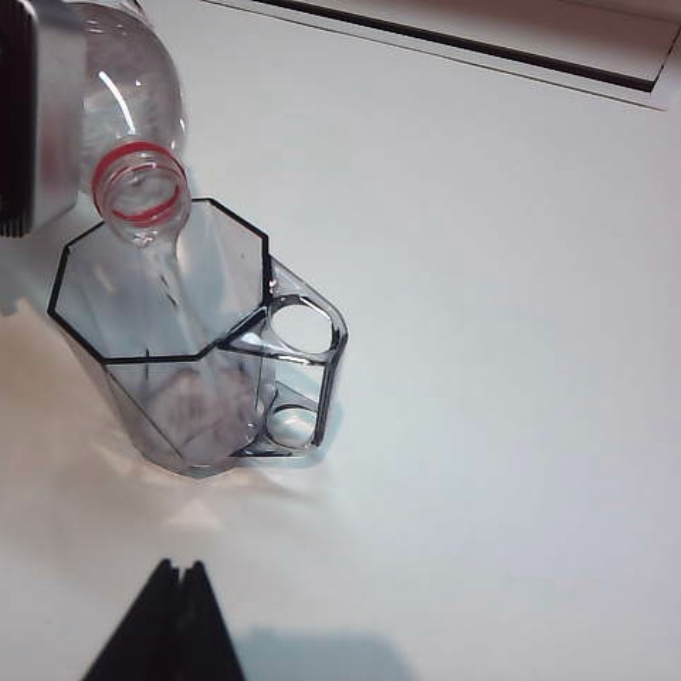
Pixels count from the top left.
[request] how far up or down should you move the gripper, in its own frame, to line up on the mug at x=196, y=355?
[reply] 30 millimetres down
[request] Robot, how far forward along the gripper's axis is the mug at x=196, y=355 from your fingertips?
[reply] 110 millimetres
